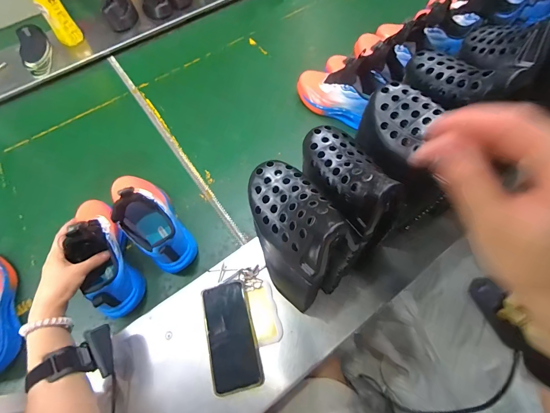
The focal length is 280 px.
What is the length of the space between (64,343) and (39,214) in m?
0.39

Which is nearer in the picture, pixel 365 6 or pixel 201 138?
pixel 201 138

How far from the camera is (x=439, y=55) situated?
1.265ft

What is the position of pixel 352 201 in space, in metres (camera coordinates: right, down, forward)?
(0.084, -0.006, 0.306)

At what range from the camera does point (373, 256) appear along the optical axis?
51.9 cm

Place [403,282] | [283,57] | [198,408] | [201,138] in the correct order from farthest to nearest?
[283,57] → [201,138] → [403,282] → [198,408]

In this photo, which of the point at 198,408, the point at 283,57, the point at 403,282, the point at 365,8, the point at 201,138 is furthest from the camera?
the point at 365,8

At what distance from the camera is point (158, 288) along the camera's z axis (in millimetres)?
540

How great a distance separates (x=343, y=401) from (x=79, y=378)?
1.448ft

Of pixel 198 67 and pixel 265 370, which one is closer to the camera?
pixel 265 370

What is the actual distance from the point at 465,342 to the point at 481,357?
54 millimetres

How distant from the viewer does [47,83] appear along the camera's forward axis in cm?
84.4

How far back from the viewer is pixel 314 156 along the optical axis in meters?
0.34

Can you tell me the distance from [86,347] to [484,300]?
0.51m

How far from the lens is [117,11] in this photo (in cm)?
89.7

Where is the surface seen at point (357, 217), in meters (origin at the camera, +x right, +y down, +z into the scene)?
(0.091, 0.012, 0.311)

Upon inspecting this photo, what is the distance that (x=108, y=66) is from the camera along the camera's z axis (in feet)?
2.87

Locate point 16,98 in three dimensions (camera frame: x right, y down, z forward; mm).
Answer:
(-746, -311, 815)

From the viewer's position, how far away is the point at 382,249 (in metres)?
0.51

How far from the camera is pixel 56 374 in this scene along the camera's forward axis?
36.3 centimetres

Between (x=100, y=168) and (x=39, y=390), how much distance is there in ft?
1.69

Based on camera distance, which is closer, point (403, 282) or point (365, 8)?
point (403, 282)

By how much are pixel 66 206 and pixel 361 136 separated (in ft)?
2.21
